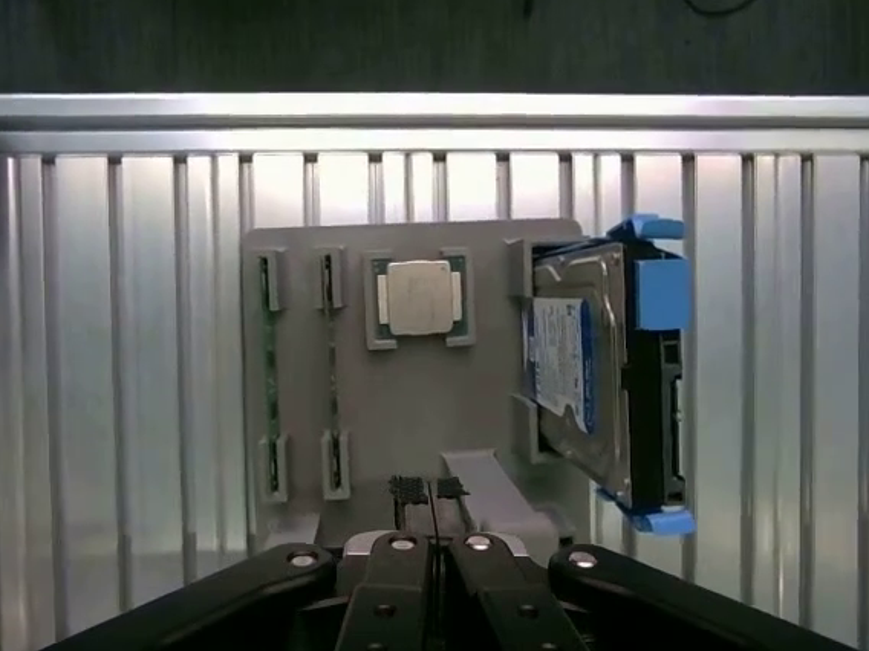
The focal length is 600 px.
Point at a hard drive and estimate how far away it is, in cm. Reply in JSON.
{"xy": [606, 315], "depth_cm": 23.7}
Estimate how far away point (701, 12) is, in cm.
126.7
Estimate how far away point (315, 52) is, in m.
1.213
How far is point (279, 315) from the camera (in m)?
0.365
